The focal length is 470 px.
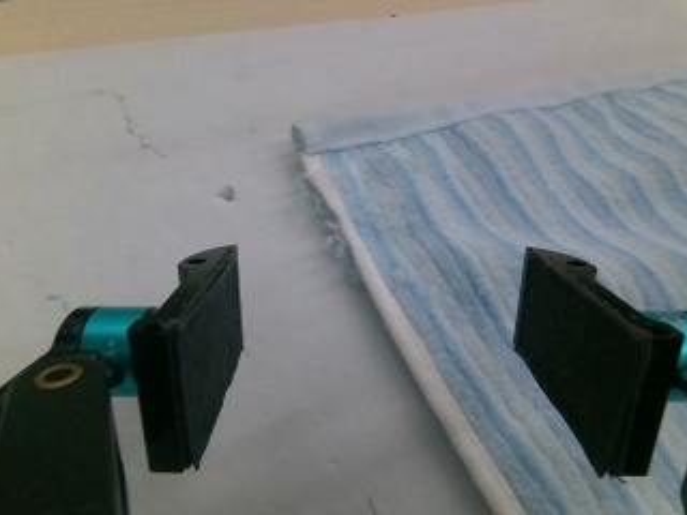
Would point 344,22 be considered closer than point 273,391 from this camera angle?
No

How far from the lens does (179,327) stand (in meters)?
0.07

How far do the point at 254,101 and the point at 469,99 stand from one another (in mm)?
96

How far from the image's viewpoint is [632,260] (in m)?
0.17

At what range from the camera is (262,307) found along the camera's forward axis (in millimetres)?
133

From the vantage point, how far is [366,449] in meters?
0.12

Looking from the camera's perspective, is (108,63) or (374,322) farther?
(108,63)

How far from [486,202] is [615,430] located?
113mm

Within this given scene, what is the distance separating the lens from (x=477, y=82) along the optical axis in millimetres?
219

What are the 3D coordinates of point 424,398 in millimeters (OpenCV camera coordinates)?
(22, 38, 125)

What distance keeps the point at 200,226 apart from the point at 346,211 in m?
0.05

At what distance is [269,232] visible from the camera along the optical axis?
0.487 ft

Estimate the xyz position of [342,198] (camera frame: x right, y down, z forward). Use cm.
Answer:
(0.0, -2.1, 16.2)

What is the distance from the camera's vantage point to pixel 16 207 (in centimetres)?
13.8

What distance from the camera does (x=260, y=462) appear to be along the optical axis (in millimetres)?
110

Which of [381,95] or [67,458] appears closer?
[67,458]

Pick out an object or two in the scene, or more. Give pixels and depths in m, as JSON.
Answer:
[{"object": "white hem", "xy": [396, 333], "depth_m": 0.135}]

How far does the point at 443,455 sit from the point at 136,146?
0.14 m
